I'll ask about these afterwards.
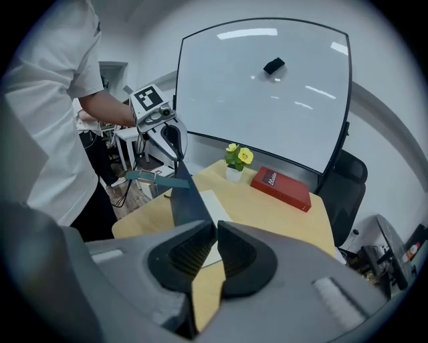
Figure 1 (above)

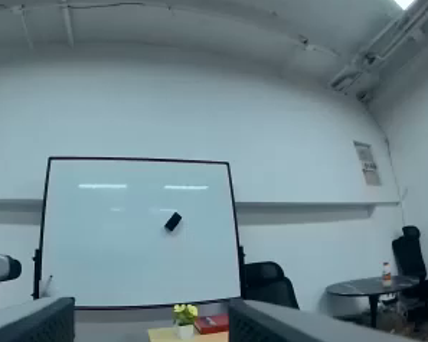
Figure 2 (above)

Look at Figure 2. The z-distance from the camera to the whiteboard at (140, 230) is 117.9cm.
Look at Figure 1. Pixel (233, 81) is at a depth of 49.1cm.
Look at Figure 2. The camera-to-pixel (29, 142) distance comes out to 124.0cm.
